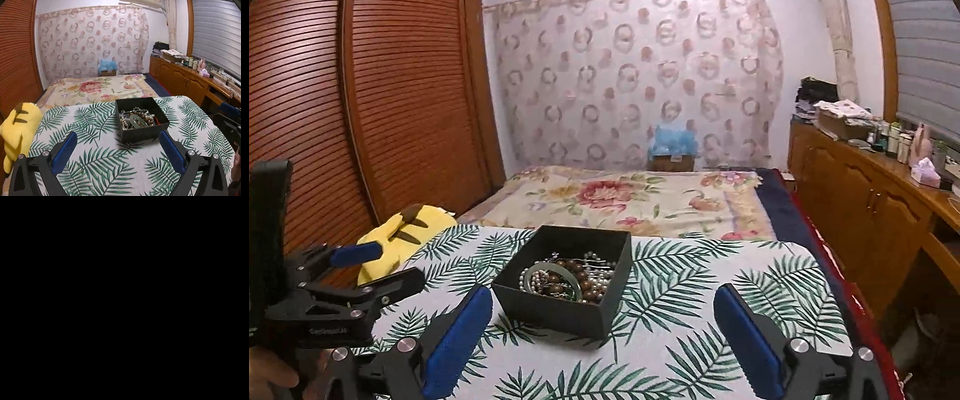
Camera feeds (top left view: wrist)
Q1. Does the gap between the lens and the leaf-print tablecloth @ column 102, row 164 exceed 0.1 m?
A1. Yes.

Q2. Depth-wise, the spot at pixel column 86, row 72 or the black jewelry box @ column 145, row 134: which comes first?
A2. The black jewelry box @ column 145, row 134.

Q3. what is distance of the spot at pixel column 104, row 55 to the camera
Use m.
A3. 1.97 m.

Q4. Depth comparison between the spot at pixel column 190, row 31 and the spot at pixel column 90, row 100: which is farther?
A4. The spot at pixel column 190, row 31.

